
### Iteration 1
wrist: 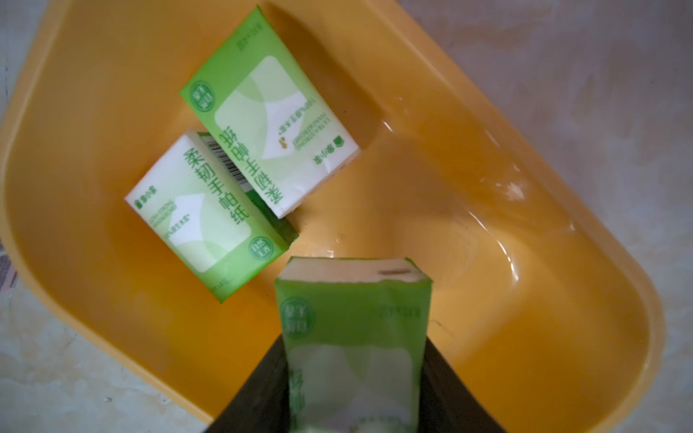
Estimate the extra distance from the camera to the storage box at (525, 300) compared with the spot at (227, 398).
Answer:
Roughly 1.3 inches.

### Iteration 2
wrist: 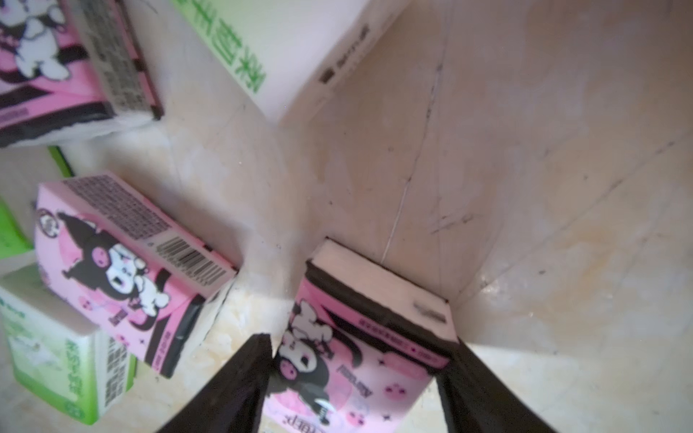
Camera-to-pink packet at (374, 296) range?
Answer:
Roughly 3.1 inches.
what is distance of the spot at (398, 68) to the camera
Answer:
Roughly 3.0 inches.
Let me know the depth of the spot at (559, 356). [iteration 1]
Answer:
Roughly 4.5 inches.
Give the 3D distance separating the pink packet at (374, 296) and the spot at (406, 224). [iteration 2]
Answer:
Roughly 1.1 inches.
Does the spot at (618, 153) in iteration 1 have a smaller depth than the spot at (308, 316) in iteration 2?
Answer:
Nope.
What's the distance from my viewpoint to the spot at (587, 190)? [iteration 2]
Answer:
Roughly 3.0 inches.
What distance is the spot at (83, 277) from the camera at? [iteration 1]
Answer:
Roughly 4.3 inches.
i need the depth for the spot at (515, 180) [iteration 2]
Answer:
Roughly 3.1 inches.
